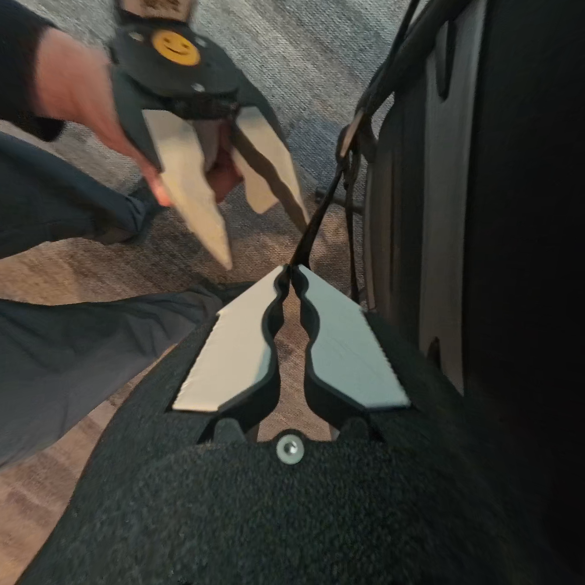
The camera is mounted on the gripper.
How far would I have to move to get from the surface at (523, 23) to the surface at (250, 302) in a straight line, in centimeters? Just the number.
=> 29.3
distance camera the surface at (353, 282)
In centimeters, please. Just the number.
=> 71.0
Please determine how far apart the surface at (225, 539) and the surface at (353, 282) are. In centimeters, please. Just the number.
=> 69.9
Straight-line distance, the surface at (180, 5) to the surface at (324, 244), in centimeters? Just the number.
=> 73.0
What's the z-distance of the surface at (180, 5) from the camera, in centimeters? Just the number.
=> 15.0
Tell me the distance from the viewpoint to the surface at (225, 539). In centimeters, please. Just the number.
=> 4.0
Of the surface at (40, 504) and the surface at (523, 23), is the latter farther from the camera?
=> no
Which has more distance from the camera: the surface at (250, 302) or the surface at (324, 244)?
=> surface at (324, 244)
